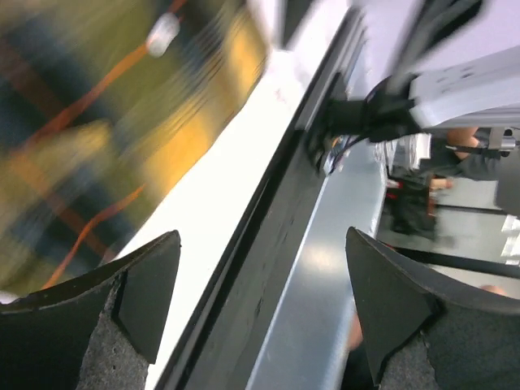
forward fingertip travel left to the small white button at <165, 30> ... 11 cm
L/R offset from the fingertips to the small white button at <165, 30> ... 6 cm to the left
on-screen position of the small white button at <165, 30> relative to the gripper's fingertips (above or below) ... above
